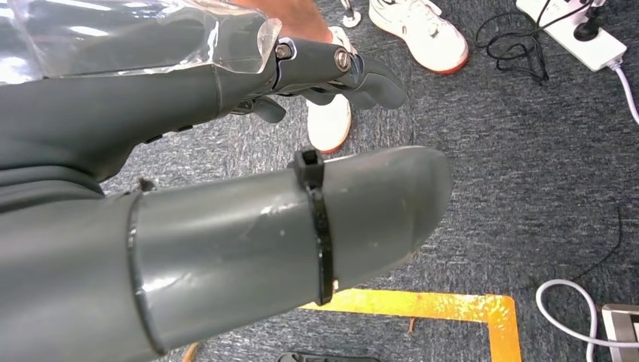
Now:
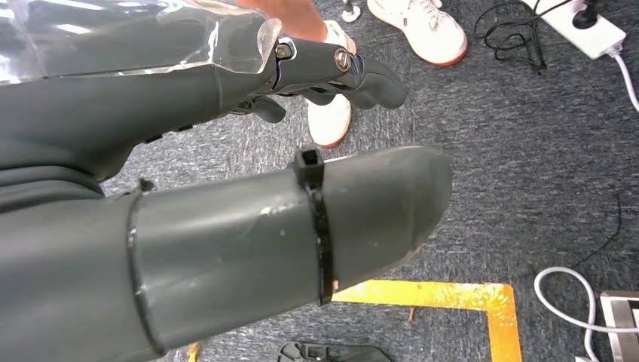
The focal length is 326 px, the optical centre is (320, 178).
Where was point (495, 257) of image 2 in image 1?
[496, 268]
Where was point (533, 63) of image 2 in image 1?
[534, 74]
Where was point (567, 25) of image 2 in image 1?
[568, 36]
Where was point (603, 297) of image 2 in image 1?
[604, 310]
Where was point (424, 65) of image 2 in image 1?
[425, 73]
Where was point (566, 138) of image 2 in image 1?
[567, 149]
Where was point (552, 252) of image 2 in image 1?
[553, 264]
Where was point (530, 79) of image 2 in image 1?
[532, 90]
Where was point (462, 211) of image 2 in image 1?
[463, 221]
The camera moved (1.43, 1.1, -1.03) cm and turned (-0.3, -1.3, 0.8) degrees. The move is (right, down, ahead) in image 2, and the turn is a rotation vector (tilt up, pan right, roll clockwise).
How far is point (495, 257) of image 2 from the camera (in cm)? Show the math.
Match in image 1: (496, 268)
Lens distortion: small
Corrected for the turn = (496, 268) rotated by (0.3, 1.3, -0.8) degrees = (507, 265)
Parallax in x = 507 - 495 = 12 px
Pixels from centre = 507 - 320 = 187 px
Depth = (focal length × move right - pixels from centre × move ahead) / parallax = (326 × 1.43 - 187 × (-1.03)) / 12 = (466.18 - (-192.61)) / 12 = 658.79 / 12 = 54.9 cm
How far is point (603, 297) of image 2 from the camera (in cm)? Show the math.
Match in image 1: (604, 310)
Lens distortion: small
Corrected for the turn = (604, 310) rotated by (0.3, 1.3, -0.8) degrees = (619, 307)
Parallax in x = 619 - 603 = 16 px
Pixels from centre = 619 - 320 = 299 px
Depth = (focal length × move right - pixels from centre × move ahead) / parallax = (326 × 1.43 - 299 × (-1.03)) / 16 = (466.18 - (-307.97)) / 16 = 774.15 / 16 = 48.4 cm
